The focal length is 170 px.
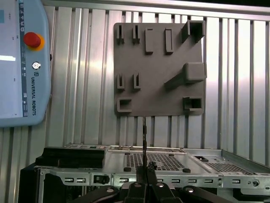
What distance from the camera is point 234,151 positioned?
1.274 feet

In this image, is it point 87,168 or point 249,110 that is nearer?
point 87,168

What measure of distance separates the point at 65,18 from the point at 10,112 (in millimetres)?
240

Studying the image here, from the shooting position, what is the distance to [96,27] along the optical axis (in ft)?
1.27

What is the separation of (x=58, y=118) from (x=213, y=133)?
356 millimetres

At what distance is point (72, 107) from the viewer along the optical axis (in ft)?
1.23

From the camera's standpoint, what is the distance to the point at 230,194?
0.23 metres

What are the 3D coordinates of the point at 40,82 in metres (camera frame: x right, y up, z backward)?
(-0.195, 0.044, -0.343)

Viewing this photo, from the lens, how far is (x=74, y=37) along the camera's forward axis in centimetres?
38.4

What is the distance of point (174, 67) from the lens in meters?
0.39

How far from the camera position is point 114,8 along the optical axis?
1.290 feet

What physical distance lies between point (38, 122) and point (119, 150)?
0.586 feet

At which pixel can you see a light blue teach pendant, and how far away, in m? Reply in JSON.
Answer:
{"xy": [21, 63], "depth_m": 0.346}

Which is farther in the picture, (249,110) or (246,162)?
(249,110)

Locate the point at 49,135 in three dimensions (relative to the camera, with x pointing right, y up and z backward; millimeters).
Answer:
(-191, -72, -371)

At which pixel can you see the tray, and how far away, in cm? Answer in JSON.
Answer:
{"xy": [160, 68], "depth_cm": 38.5}

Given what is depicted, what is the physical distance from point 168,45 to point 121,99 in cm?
16.4

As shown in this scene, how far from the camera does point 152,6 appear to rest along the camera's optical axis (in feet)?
1.31
